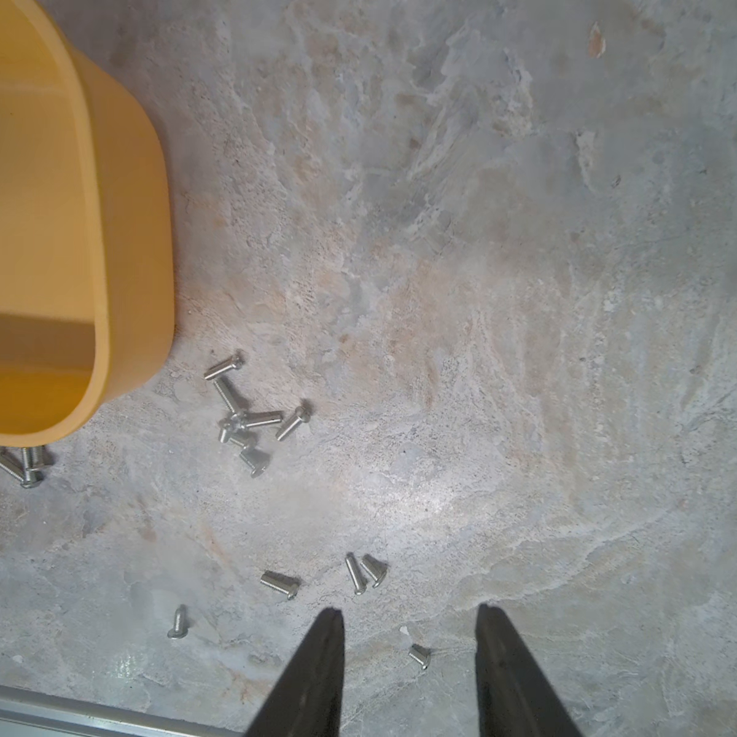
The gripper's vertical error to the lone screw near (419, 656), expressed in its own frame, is 17 cm down.
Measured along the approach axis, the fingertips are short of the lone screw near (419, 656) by 10 cm.
